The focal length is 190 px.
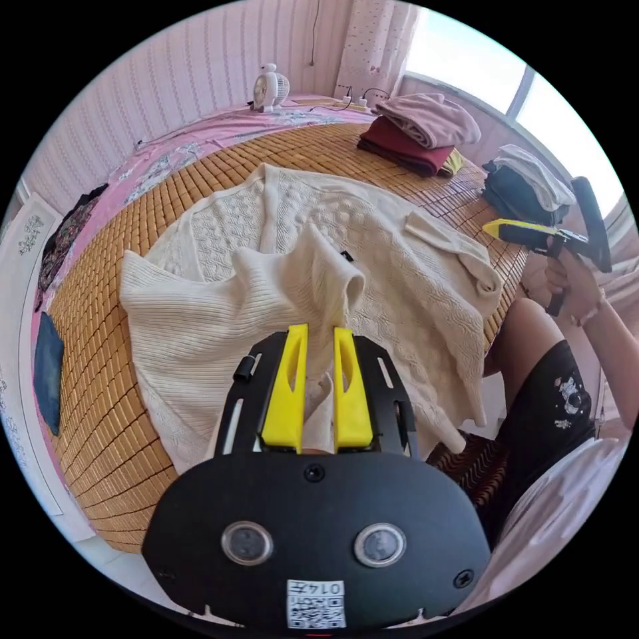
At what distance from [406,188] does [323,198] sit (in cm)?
23.8

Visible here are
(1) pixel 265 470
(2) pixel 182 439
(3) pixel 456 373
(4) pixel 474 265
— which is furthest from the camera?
(4) pixel 474 265

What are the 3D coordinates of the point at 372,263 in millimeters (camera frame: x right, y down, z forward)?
(77, -97, 268)

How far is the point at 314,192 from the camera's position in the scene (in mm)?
322

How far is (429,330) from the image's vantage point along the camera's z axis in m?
0.24

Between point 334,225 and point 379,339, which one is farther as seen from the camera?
point 334,225

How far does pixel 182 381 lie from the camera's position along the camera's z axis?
193 millimetres

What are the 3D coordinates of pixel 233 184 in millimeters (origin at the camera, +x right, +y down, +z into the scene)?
(-201, -330, 330)

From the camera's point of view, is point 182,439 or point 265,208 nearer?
point 182,439

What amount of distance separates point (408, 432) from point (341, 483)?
3.4 centimetres

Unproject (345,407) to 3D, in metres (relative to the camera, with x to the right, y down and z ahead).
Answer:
(0.010, 0.032, 0.072)

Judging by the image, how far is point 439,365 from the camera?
0.23 meters

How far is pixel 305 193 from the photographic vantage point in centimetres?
32.0

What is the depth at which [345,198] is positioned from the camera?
1.047ft

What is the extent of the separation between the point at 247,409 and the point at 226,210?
1.240 ft

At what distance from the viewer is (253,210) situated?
302mm

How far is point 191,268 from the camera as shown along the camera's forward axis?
0.816 feet

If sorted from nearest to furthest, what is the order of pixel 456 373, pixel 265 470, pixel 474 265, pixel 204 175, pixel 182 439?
pixel 265 470
pixel 182 439
pixel 456 373
pixel 474 265
pixel 204 175

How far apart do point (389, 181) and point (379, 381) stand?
50.5 centimetres

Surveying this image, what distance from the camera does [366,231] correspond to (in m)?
0.28

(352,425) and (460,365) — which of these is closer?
(352,425)

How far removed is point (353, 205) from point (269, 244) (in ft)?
0.59

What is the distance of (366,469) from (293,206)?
1.247 ft
